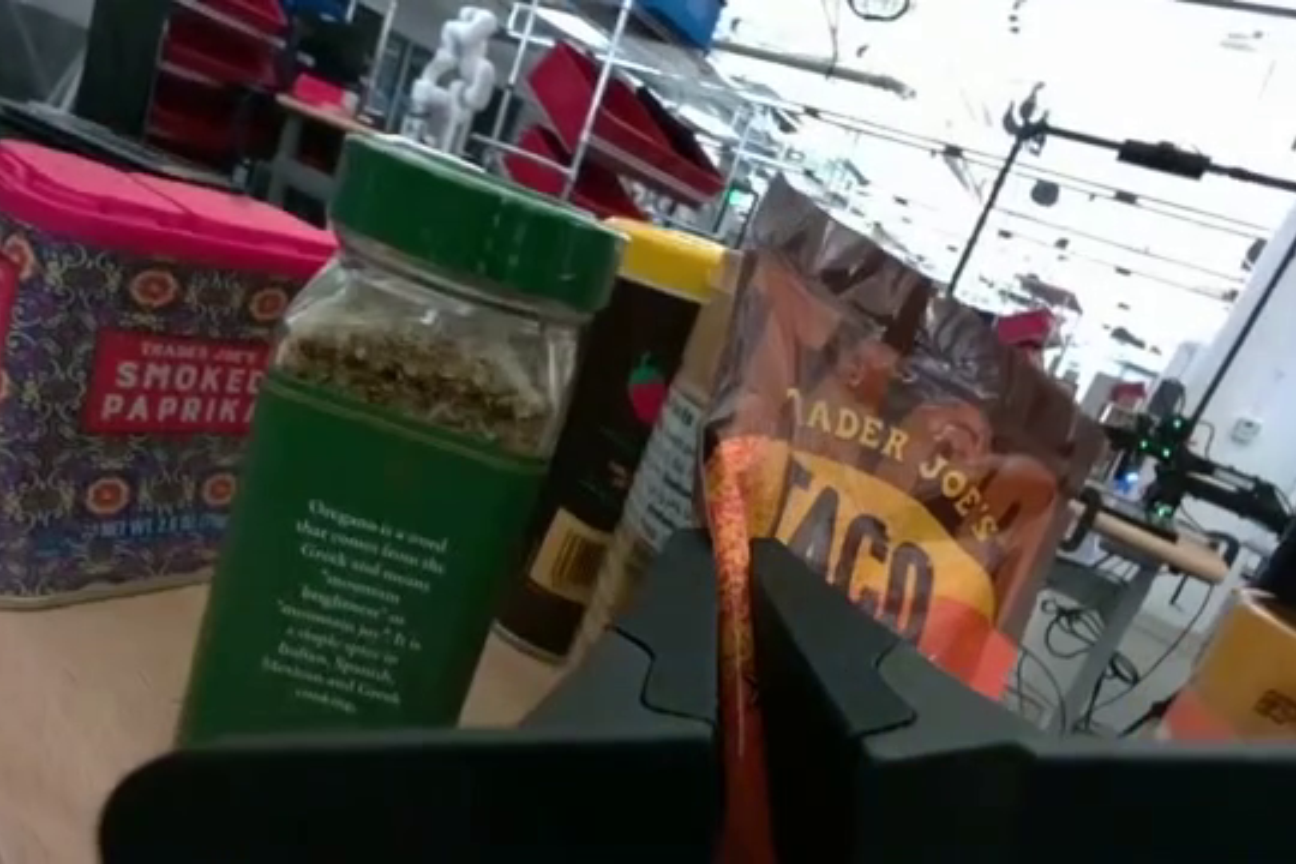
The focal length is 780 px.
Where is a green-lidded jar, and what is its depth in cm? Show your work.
Pixel: (416, 392)
Edge pixels: (253, 429), (526, 521)
Apparent size = √((526 - 253)² + (521 - 429)²) = 288 px
True size ≈ 4.1 cm
Depth = focal length · true size / apparent size = 780 · 4.1 / 288 = 11.1 cm
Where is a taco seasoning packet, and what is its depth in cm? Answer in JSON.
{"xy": [901, 447], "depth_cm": 13.0}
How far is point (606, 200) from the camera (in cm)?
315.8
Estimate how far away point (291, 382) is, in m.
0.106
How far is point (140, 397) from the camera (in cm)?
15.1
